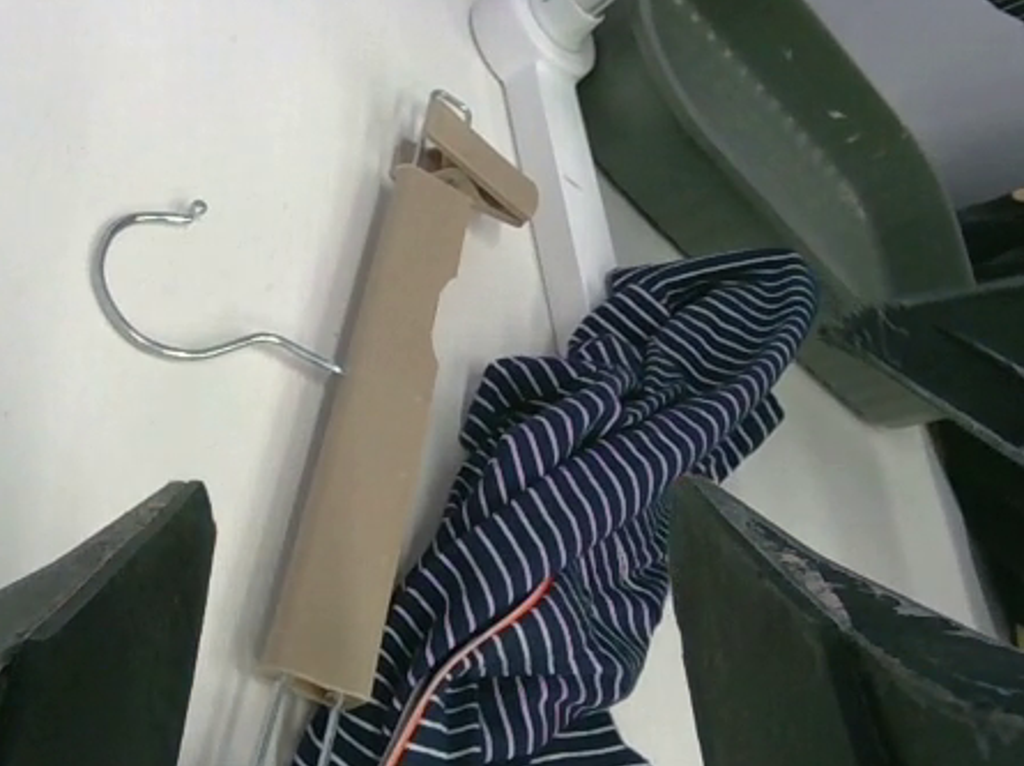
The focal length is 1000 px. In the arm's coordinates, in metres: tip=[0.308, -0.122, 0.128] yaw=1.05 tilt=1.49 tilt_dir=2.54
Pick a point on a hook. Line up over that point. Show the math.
Hook: pixel (143, 341)
Going straight down, the gripper lands at: (94, 679)
Error right in the image ≈ -0.005 m (measured parallel to the ground, though from here the point appears right of the landing spot)
Error up in the image ≈ 0.089 m
Image right, in the arm's axes = (cos(yaw), sin(yaw)) = (cos(1.05), sin(1.05)) = (0.498, 0.867)
Image up, in the arm's axes = (-sin(yaw), cos(yaw)) = (-0.867, 0.498)
Move = error right * image right + error up * image up = -0.005 * (0.498, 0.867) + 0.089 * (-0.867, 0.498) = (-0.080, 0.040) m
Target = tip + move = (0.308, -0.122) + (-0.080, 0.040) = (0.228, -0.082) m
Distance to move = sqrt((-0.080)^2 + 0.040^2) = 0.089 m
Lined up before moving (within 0.02 m)? 0.089 >= 0.02, so no
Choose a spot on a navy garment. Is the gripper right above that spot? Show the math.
Navy garment: pixel (530, 594)
Going straight down, the gripper lands at: (94, 679)
Error right in the image ≈ 0.101 m
Error up in the image ≈ 0.034 m
Image right, in the arm's axes = (cos(yaw), sin(yaw)) = (cos(1.05), sin(1.05)) = (0.498, 0.867)
Image up, in the arm's axes = (-sin(yaw), cos(yaw)) = (-0.867, 0.498)
Move = error right * image right + error up * image up = 0.101 * (0.498, 0.867) + 0.034 * (-0.867, 0.498) = (0.021, 0.104) m
Target = tip + move = (0.308, -0.122) + (0.021, 0.104) = (0.329, -0.018) m
Distance to move = sqrt(0.021^2 + 0.104^2) = 0.106 m
Lined up (within 0.02 m)? 0.106 >= 0.02, so no
